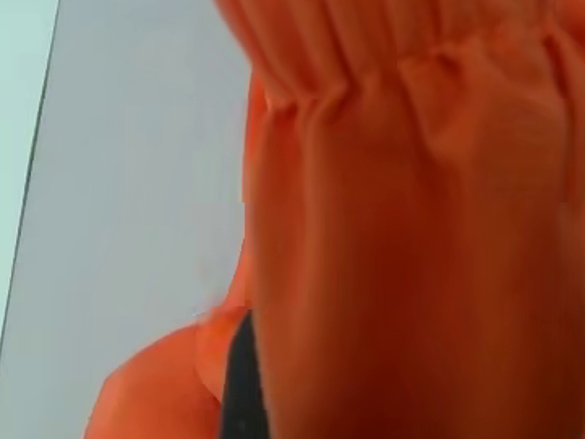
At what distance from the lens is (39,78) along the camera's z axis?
1.229 ft

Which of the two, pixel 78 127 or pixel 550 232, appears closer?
pixel 550 232

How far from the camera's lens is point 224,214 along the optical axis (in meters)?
0.280

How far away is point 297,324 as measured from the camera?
7.7 cm

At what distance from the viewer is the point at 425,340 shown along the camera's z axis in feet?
0.244

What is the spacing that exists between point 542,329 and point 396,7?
0.041 metres

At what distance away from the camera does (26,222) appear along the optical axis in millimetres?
317

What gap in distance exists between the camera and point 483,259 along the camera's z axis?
2.92 inches

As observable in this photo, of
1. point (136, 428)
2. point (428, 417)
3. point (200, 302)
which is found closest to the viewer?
point (428, 417)

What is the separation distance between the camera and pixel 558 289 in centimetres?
7.4

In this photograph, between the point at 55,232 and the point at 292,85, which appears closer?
the point at 292,85

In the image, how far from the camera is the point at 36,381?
28.1 cm

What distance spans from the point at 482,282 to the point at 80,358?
238 mm

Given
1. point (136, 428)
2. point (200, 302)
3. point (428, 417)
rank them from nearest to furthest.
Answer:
point (428, 417) → point (136, 428) → point (200, 302)

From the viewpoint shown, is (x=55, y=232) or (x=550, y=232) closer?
(x=550, y=232)

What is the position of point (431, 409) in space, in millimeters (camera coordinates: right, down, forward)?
(16, 21, 73)

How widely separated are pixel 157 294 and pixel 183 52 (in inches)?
5.04

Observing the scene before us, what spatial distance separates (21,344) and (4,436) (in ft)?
0.128

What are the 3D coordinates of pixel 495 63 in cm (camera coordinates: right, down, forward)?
(2.4, -1.8, 7.4)

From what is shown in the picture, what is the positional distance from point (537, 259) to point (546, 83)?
20 millimetres

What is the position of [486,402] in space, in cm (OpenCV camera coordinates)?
(2.1, 2.0, 7.2)

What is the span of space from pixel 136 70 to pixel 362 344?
0.953ft

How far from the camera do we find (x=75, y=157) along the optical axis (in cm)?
32.4
